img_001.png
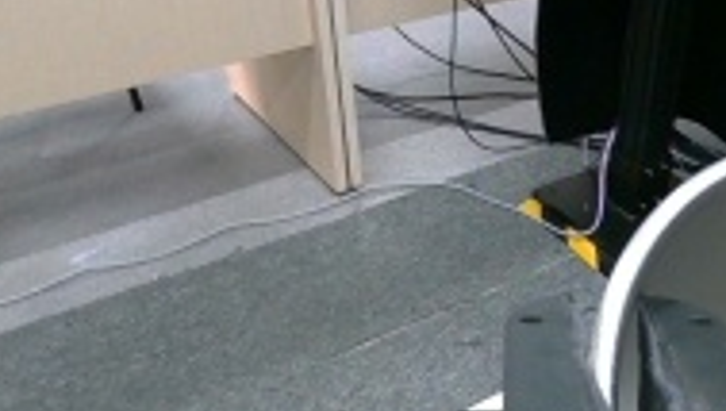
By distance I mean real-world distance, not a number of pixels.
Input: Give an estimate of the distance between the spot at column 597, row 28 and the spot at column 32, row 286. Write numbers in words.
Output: Four feet.
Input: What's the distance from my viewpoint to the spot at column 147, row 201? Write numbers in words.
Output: Six feet.
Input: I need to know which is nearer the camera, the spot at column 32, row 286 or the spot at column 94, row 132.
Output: The spot at column 32, row 286.
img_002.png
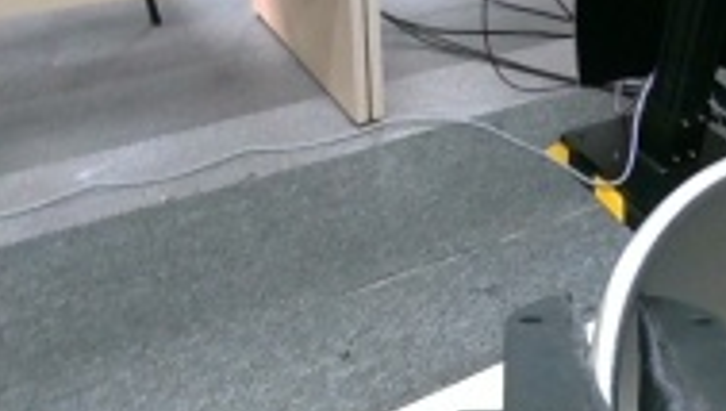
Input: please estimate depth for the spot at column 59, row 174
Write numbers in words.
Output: Five feet.
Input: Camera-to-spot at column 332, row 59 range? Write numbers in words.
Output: Six feet.
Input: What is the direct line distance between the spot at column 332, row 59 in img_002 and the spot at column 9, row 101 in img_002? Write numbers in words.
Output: Two feet.
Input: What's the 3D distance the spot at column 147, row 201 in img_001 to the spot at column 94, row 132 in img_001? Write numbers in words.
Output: One foot.
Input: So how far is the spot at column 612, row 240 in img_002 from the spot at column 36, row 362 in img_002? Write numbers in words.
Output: Three feet.
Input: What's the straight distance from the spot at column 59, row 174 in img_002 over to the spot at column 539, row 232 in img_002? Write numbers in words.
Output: Three feet.
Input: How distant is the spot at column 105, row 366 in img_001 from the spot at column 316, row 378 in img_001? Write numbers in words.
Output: One foot.
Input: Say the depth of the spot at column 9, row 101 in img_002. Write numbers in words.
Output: Six feet.
